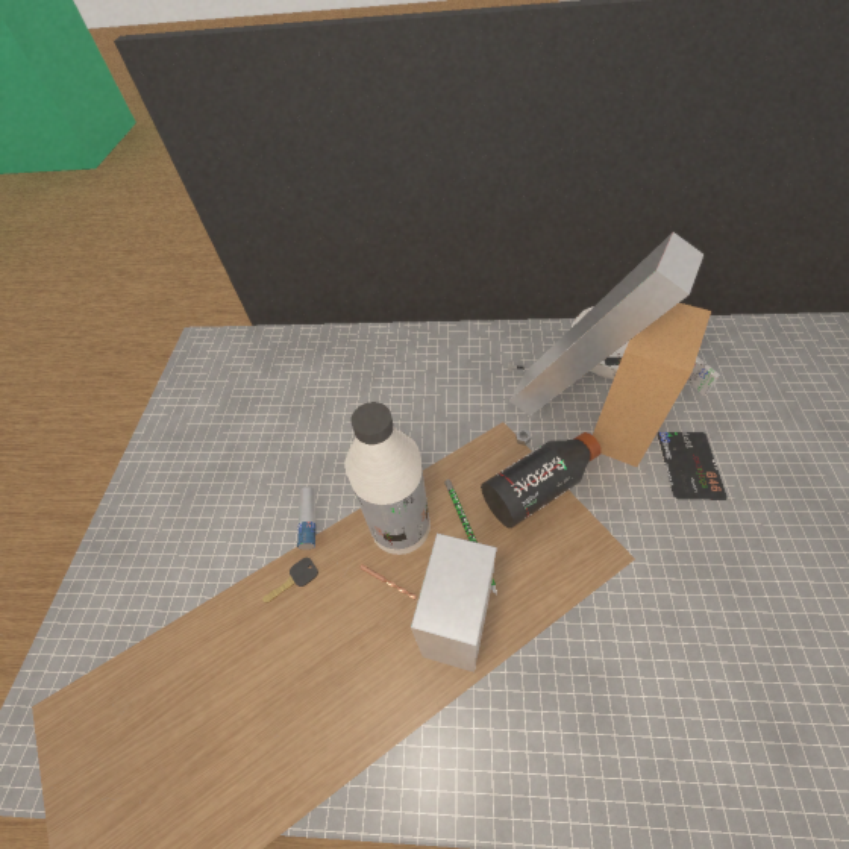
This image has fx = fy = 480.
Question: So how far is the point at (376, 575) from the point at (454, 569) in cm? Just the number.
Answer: 14.1

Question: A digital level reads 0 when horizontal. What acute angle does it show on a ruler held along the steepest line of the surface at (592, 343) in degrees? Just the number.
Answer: 90

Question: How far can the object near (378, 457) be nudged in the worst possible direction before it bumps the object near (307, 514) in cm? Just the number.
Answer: 5.7

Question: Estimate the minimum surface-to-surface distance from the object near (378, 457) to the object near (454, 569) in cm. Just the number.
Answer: 4.1

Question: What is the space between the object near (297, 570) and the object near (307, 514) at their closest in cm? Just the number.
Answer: 0.9

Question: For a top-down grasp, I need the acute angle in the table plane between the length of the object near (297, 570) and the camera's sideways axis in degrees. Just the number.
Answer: 38

